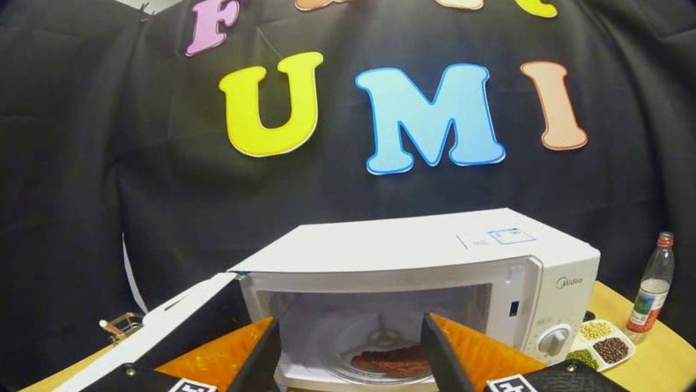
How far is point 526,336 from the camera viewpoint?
0.204 meters

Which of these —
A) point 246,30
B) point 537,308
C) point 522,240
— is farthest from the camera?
point 246,30

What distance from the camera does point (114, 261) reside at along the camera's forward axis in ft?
2.230

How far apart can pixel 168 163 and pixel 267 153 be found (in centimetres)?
32.8

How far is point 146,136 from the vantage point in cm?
73.3

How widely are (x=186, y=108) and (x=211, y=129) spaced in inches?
5.35

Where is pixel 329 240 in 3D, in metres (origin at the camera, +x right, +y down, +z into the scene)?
(-0.024, 0.064, 0.355)

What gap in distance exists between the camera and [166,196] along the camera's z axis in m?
0.746

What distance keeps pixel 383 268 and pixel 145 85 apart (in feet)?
3.319

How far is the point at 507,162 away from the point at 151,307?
1.236 m

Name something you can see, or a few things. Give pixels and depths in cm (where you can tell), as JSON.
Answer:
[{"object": "red cap", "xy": [666, 242]}, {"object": "control knob", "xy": [555, 339], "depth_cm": 19.2}, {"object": "white microwave", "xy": [449, 258], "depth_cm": 23.7}]

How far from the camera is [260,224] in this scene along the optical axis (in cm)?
72.6

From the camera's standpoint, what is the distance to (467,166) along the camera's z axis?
630 mm

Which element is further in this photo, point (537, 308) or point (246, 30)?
point (246, 30)

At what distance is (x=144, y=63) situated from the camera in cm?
73.0

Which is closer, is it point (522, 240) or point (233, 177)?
point (522, 240)

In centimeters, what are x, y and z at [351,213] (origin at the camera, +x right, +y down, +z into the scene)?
(0.9, 4.8, 68.9)

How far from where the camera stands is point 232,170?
2.386 feet
